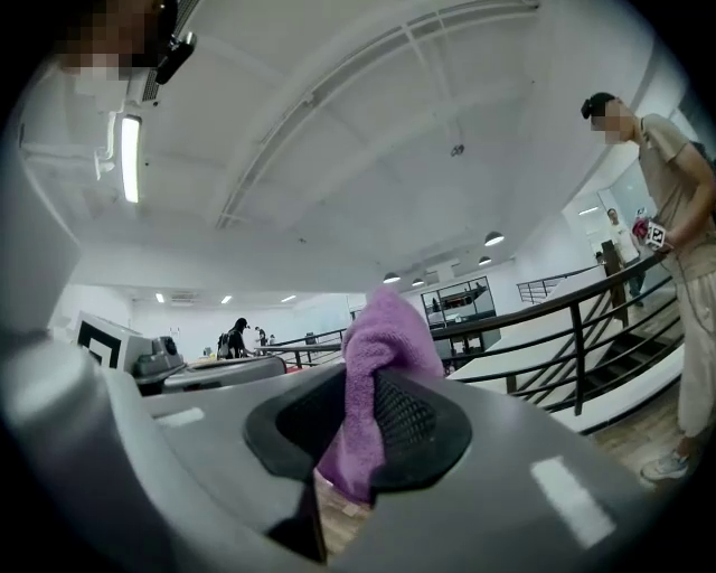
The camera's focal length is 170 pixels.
Query: In this picture, how far from the camera is point (395, 257)?
Result: 6.60 m
Query: Relative to the camera, is point (341, 181) farther off than point (387, 150)?
Result: yes
Query: Give me the depth of point (279, 222).
Result: 3.23 m
Query: In this picture, how far from the camera is point (380, 129)?
Result: 1.84 m
Query: Where along the depth axis is point (213, 282), counting from the camera?
Result: 2.43 m
Query: distance from camera to point (239, 213)?
Result: 2.58 m
Query: Please estimate how far point (395, 257) lies from point (239, 213).
Result: 5.39 m
